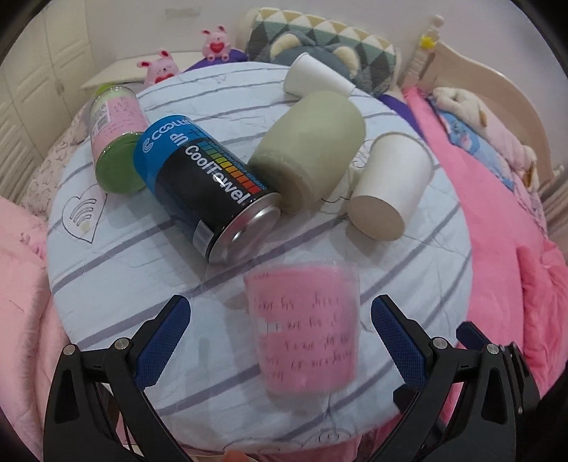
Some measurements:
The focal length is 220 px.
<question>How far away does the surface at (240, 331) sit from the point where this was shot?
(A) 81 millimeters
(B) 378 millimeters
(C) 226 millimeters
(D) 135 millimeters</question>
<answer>D</answer>
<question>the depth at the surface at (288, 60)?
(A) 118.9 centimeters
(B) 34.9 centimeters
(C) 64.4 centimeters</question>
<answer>C</answer>
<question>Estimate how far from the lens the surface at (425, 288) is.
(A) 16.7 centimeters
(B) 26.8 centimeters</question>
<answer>A</answer>
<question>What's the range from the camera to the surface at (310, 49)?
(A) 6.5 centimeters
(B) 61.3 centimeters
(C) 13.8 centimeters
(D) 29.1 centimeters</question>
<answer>B</answer>
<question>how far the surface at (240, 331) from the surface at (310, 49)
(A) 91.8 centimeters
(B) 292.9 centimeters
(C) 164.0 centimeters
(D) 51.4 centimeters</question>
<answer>A</answer>
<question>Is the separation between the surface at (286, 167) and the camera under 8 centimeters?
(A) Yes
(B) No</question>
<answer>B</answer>
